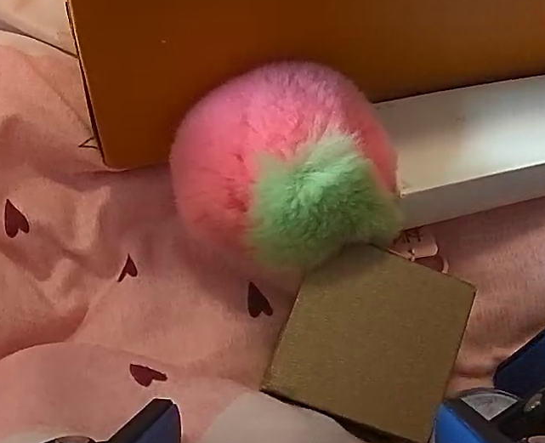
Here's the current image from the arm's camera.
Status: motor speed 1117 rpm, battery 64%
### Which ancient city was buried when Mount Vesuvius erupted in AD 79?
Pompeii was buried by the eruption, along with nearby Herculaneum.

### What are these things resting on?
They are on a rumpled pink fabric printed with small dark hearts.

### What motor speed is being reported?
The motor speed is 1117 rpm.

### Straight-line distance, the point at x=219, y=232 to the long white box located at x=537, y=139?
Roughly 13.0cm in a straight line.

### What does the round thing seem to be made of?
Soft, fluffy faux fur

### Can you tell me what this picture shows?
A fluffy pink and green ball sits among a small brown box, a larger orange-brown box and a long white object on pink heart-patterned fabric.

### Camera distance of the long white box located at x=537, y=139?
23.6cm from the camera.

